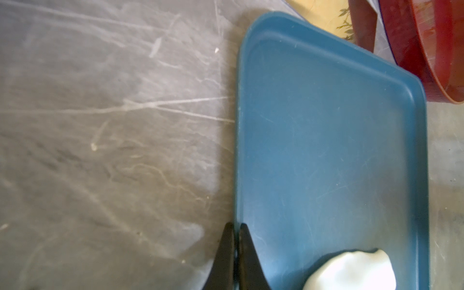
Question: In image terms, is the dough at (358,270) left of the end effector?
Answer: No.

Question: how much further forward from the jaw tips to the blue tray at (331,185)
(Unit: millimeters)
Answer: 41 mm.

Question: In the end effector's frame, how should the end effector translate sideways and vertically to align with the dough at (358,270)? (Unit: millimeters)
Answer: Right 107 mm; down 67 mm.

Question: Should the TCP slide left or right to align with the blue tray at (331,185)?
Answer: Right.

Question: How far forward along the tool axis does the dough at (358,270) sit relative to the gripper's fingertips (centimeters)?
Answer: 1.4 cm.

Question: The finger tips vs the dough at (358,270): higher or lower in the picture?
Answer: Higher.

